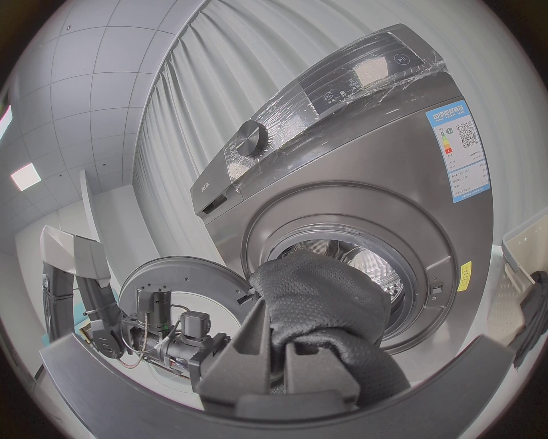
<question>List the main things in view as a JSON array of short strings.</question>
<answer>["washing machine", "black fabric item", "gripper", "robot arm", "curtain", "ceiling light", "energy label"]</answer>
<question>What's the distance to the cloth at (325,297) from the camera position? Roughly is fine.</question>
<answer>About 7 cm from the camera.</answer>
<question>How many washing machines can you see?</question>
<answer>One</answer>
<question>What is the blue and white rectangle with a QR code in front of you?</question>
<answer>It is an energy label stuck on the front of the appliance.</answer>
